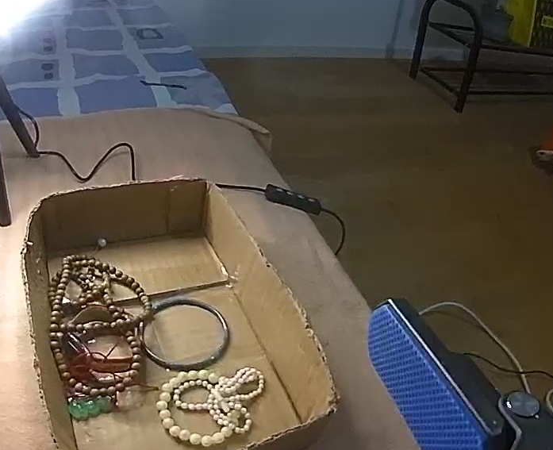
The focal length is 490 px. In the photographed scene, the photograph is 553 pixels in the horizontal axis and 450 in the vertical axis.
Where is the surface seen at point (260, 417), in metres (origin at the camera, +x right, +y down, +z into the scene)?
(-0.006, 0.138, 0.334)

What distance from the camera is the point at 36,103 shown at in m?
0.686

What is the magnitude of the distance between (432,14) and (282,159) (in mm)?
1194

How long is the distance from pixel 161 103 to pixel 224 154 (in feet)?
0.599

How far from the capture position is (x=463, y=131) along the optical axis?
1.610m

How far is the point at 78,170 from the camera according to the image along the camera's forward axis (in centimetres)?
54.4

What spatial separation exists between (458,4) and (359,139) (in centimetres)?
73.2

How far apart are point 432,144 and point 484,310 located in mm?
705

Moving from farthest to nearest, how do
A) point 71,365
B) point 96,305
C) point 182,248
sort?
point 182,248, point 96,305, point 71,365

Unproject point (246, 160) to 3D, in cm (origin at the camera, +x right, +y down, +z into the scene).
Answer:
(-3.9, -8.3, 62.8)

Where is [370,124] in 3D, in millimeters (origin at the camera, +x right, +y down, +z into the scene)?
(313, -314, 1547)

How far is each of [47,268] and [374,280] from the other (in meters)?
0.704

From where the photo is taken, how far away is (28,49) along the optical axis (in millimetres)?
870

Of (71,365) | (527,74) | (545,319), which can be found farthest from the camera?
(527,74)

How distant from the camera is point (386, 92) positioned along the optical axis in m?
1.791

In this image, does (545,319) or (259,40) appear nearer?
(545,319)

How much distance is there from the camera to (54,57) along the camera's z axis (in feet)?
2.770

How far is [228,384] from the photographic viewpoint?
33.9 cm

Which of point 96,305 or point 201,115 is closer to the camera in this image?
point 96,305

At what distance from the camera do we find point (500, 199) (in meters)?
1.291

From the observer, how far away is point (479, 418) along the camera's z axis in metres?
0.078

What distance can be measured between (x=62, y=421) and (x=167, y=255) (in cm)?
20.5

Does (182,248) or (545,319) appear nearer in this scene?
(182,248)
